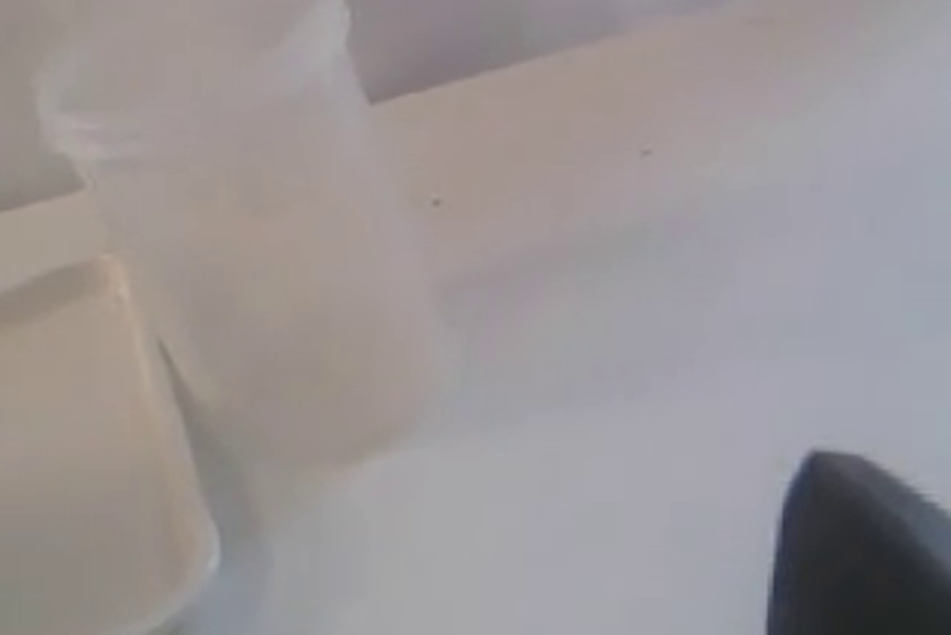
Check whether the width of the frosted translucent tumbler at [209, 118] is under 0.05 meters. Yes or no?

no

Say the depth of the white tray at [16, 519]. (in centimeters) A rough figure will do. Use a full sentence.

The white tray at [16, 519] has a depth from the camera of 51 centimeters.

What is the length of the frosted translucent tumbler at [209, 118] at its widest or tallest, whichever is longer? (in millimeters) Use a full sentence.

Measured along its longest side, the frosted translucent tumbler at [209, 118] is about 155 millimeters.

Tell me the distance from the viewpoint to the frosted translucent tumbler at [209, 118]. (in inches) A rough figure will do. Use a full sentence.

Measured from the camera, the frosted translucent tumbler at [209, 118] is 16 inches away.

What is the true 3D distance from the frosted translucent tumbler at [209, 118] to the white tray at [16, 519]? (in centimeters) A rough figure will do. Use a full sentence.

As the crow flies, the frosted translucent tumbler at [209, 118] to the white tray at [16, 519] is 18 centimeters.

